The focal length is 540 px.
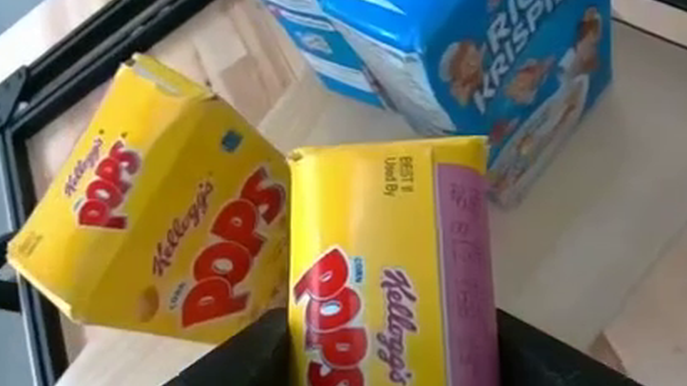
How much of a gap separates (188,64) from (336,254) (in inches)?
20.42

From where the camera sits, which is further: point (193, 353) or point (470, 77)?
point (193, 353)

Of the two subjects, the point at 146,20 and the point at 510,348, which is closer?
the point at 510,348

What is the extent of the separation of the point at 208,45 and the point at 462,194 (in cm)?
51.8

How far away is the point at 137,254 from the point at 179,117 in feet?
0.135

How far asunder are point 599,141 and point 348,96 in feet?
0.397

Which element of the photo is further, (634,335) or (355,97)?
(634,335)

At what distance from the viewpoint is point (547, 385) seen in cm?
7.5

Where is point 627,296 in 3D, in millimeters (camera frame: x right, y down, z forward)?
(110, 40, 207)

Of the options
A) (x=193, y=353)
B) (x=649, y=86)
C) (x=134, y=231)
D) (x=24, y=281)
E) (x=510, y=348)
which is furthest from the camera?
(x=24, y=281)

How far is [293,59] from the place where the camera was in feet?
1.688

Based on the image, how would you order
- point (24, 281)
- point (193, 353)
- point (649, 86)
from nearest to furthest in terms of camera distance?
point (649, 86) → point (193, 353) → point (24, 281)

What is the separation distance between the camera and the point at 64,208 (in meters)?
0.150

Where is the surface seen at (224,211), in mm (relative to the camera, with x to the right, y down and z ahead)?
(-39, 6, 178)

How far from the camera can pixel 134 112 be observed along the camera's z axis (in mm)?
153

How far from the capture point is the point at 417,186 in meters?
0.094

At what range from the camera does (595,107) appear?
0.236m

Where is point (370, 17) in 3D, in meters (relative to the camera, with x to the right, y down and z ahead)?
(0.007, -0.045, 0.144)

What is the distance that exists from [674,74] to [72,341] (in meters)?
0.508

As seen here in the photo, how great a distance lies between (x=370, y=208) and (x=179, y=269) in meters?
0.100

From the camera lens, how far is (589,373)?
75mm

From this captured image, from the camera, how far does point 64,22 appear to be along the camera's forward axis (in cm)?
66.3

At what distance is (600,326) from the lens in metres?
0.206
